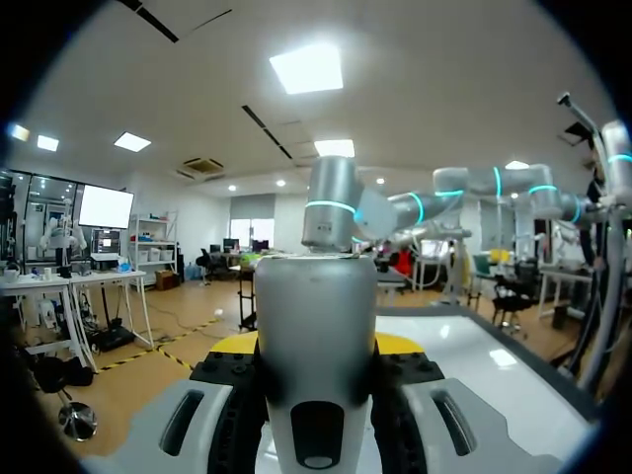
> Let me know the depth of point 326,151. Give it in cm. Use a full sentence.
The distance between the camera and point 326,151 comes out to 330 cm.
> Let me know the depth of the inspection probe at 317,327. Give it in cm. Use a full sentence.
The distance between the camera and the inspection probe at 317,327 comes out to 7 cm.
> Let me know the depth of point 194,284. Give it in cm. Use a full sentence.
The distance between the camera and point 194,284 comes out to 411 cm.
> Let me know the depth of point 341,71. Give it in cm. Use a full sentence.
The distance between the camera and point 341,71 comes out to 148 cm.
